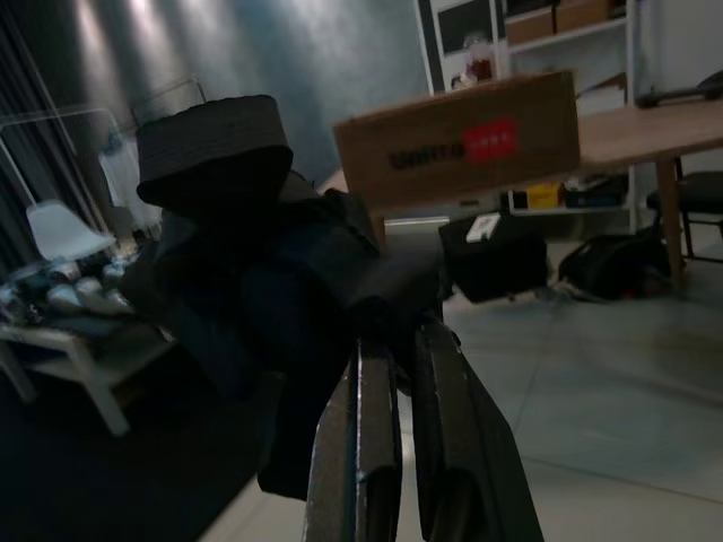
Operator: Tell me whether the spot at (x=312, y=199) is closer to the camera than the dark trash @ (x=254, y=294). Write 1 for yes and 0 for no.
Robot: 0
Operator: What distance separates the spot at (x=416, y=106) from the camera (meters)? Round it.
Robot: About 0.89 m from the camera.
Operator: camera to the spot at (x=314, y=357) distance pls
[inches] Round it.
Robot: The camera is 5 in from the spot at (x=314, y=357).
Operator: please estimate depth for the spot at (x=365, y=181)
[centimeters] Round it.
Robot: Somewhere near 96 cm.
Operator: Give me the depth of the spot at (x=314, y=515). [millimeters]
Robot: Its depth is about 66 mm.
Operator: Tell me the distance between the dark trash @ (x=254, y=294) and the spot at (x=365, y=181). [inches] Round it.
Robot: Somewhere around 34 in.
